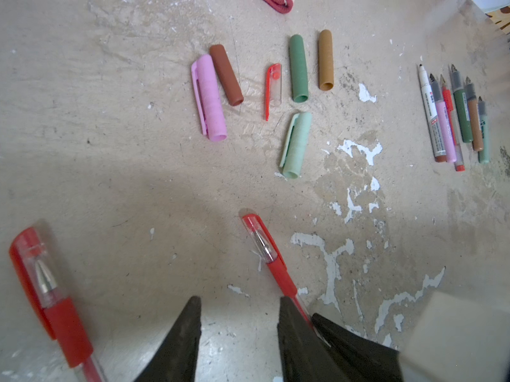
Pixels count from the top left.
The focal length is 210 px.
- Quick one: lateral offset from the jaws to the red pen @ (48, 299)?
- 89 mm to the left
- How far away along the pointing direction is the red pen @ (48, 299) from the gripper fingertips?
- ~5 mm
